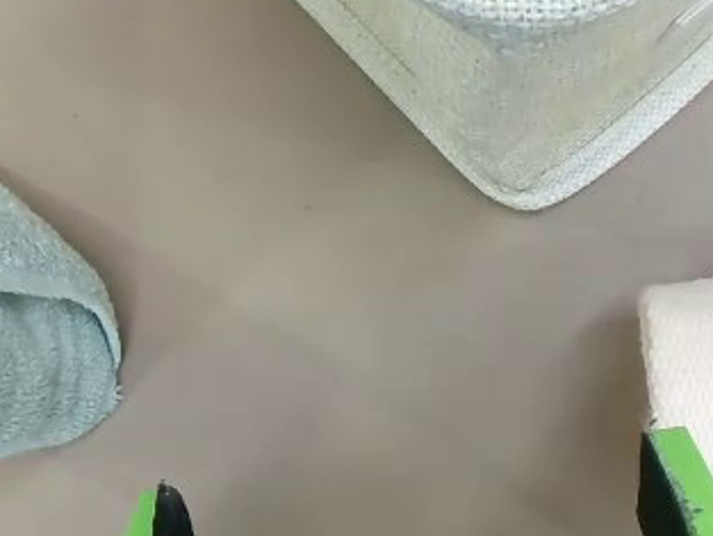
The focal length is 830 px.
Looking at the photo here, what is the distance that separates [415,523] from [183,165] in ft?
0.448

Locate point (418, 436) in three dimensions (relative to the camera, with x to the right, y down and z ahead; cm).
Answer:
(1.9, 5.1, 24.7)

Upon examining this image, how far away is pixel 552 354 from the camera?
0.792 ft

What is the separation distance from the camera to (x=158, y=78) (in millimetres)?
270

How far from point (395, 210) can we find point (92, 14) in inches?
5.17

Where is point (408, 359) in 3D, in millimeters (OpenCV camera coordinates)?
(16, 28, 249)

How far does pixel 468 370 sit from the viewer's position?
246 mm

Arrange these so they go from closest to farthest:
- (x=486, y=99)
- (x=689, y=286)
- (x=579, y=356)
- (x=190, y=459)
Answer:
1. (x=486, y=99)
2. (x=689, y=286)
3. (x=579, y=356)
4. (x=190, y=459)

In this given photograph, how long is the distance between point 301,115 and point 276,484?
0.385 ft

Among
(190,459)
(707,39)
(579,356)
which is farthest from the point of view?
(190,459)

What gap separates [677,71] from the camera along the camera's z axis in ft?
0.738

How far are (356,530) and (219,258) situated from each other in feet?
0.315

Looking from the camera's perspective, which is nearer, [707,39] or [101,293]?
[707,39]

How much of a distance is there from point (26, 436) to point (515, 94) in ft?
0.585

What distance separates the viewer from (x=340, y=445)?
0.251m

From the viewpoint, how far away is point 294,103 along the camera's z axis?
0.855ft

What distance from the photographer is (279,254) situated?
259 mm

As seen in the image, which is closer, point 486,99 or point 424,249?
point 486,99

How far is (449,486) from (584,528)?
0.142ft

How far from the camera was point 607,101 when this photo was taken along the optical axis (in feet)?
0.623

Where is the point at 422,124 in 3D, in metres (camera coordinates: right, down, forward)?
(0.020, -0.043, 0.247)

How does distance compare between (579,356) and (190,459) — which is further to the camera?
(190,459)

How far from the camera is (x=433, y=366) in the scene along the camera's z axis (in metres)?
0.248
